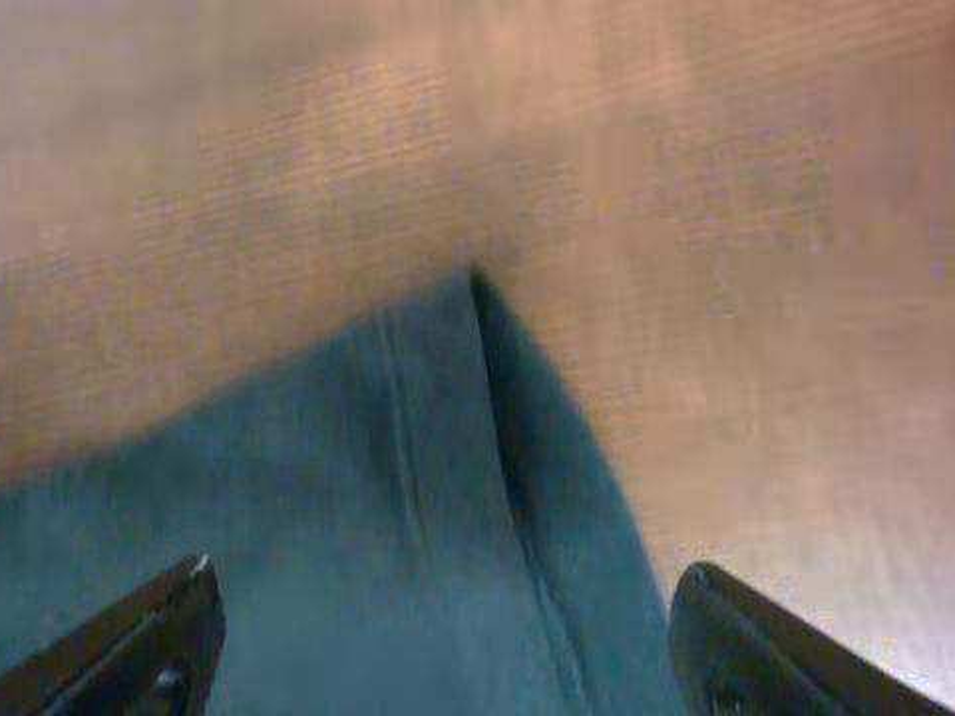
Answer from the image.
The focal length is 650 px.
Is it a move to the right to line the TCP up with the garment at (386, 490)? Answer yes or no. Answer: No.
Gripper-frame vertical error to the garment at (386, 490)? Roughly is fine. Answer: 1 inch down.
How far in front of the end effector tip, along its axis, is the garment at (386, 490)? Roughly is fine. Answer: 2 inches.
